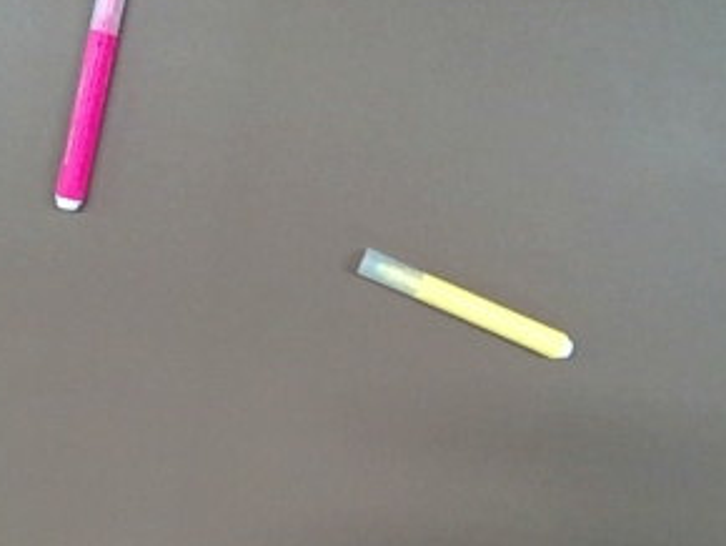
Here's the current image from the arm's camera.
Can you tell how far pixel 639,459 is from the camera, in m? 0.603 m
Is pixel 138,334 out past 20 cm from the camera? yes
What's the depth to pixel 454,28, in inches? 22.0 in
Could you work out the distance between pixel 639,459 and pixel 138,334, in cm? 31.1 cm
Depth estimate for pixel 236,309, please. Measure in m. 0.563 m
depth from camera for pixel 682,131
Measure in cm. 58.2 cm
